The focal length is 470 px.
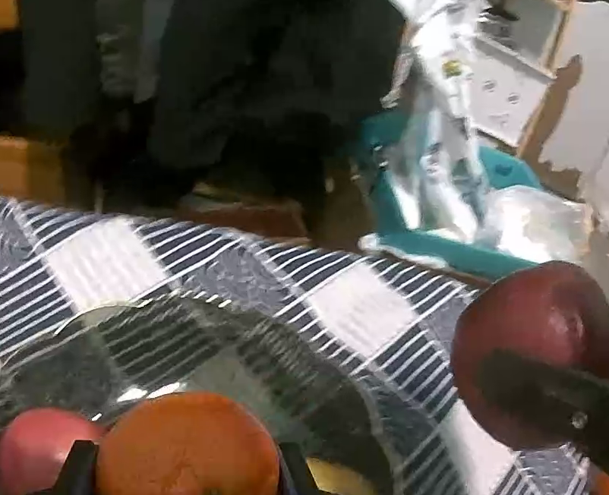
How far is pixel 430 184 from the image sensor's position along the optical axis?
612 millimetres

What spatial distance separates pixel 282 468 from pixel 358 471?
16.2cm

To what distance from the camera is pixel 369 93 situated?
1.916 ft

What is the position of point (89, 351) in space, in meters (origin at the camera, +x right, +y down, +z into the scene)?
(-0.147, 0.070, 0.290)

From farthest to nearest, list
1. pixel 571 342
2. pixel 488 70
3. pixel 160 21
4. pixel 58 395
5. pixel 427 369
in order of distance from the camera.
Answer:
pixel 488 70 > pixel 160 21 > pixel 427 369 > pixel 58 395 > pixel 571 342

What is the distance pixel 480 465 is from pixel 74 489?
1.065 ft

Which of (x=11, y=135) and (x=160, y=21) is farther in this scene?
(x=11, y=135)

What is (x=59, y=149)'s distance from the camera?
2.170 feet

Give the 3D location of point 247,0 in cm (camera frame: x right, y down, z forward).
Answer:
(-4.2, -25.9, 43.7)

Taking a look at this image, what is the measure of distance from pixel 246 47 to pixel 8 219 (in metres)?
0.318

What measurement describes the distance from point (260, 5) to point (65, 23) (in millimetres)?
229

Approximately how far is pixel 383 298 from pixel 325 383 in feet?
0.401

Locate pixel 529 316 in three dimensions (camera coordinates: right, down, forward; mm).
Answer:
(72, 18, 134)

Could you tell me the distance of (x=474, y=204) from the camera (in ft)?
2.085

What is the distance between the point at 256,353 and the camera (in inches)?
12.47

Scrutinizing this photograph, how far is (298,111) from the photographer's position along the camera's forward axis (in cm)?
62.3

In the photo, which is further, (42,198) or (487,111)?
(487,111)

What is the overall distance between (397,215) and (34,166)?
0.570 metres

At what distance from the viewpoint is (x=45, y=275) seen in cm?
31.7

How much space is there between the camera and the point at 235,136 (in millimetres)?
666

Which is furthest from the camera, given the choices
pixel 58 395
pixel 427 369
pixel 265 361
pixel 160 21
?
pixel 160 21

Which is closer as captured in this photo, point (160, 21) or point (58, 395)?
point (58, 395)

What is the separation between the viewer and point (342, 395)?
10.88 inches
